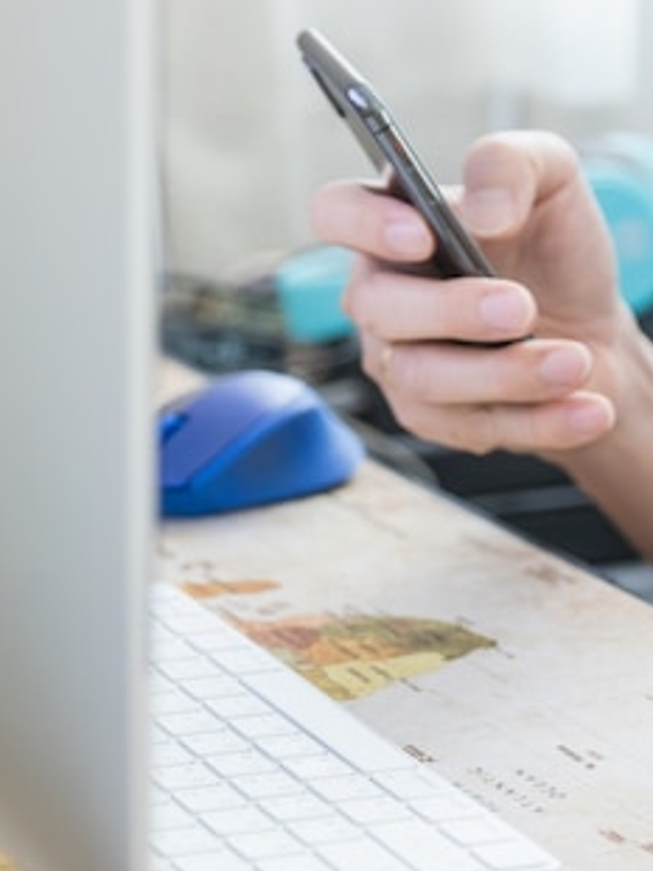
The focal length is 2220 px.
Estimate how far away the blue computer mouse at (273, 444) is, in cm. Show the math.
Opposite edges: (158, 487), (363, 450)
True span ≈ 10.0 cm
Span in the image = √((363 - 158)² + (487 - 450)²) = 208 px
Distance = focal length · true span / span in the image = 2220 · 10.0 / 208 = 106.7 cm
